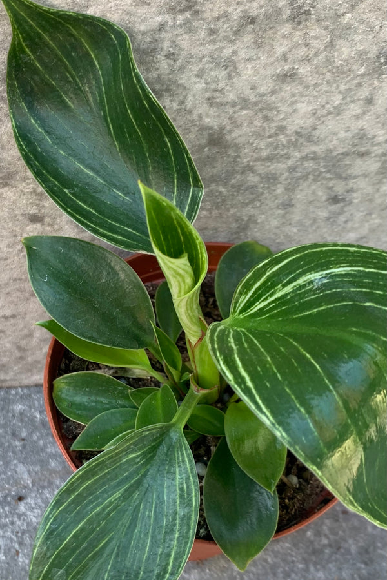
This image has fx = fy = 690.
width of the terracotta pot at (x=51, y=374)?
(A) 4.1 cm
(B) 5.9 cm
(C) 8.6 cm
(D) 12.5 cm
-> D
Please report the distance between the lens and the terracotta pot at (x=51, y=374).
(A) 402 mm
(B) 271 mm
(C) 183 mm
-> B
